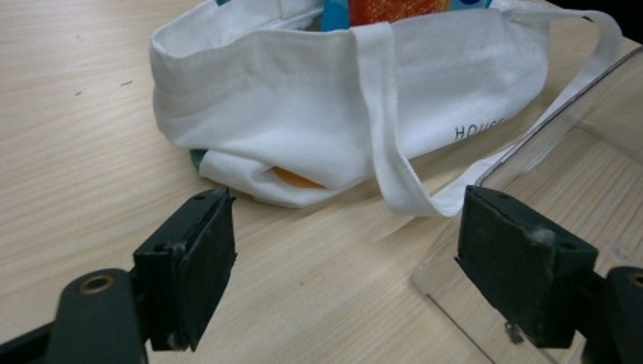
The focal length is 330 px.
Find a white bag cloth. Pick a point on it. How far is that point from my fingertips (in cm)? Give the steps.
Where the fingertips would meet: at (349, 204), depth ≈ 11.4 cm
White bag cloth: at (322, 106), depth ≈ 19.6 cm
Ahead = object depth − fingertip depth = 19.6 − 11.4 = 8.2 cm
Right of the fingertips ≈ -0.9 cm
Down from the fingertips ≈ -5.2 cm
Distance = √(ahead² + right² + down²) = √(8.2² + (-0.9)² + (-5.2)²) = 9.8 cm
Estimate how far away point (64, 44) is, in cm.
27.8
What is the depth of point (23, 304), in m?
0.150
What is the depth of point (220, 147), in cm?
18.2
